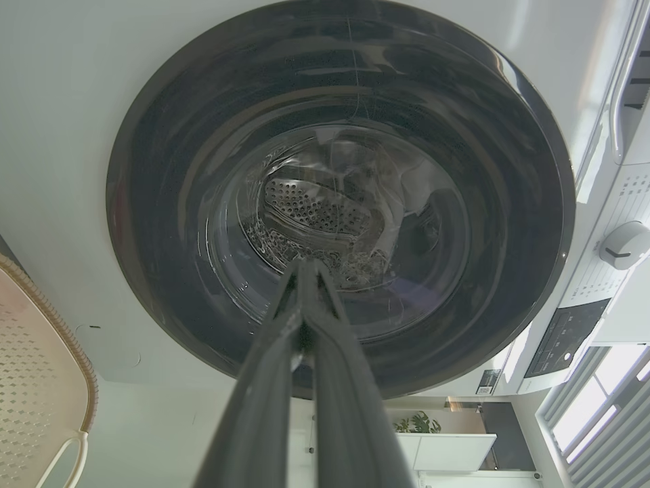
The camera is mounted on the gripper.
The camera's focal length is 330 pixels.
Query: What's the distance between pixel (344, 279) and pixel (252, 299) (millimetres)?
Result: approx 129 mm
Query: Figure out whether pixel (344, 279) or pixel (510, 141) is nearer the camera.
Result: It looks like pixel (510, 141) is nearer.
Query: Report the depth value at pixel (229, 356). Answer in millimetres.
Result: I'd say 427 mm.
Query: Give the depth of pixel (252, 299) relative to the camera. Answer in millimetres.
Result: Maybe 445 mm.
Query: At what distance from the camera does pixel (232, 341) appear (millimetres)?
Result: It's about 428 mm away.
